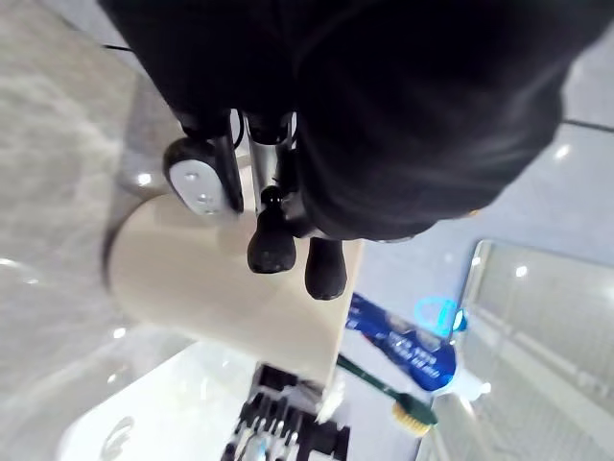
farther item, pixel (259, 203) vs pixel (119, 417) - Pixel (119, 417).
3D dist pixel (42, 398) to pixel (119, 417) - 31.5 cm.
measured depth of pixel (42, 398) - 10.7 cm.
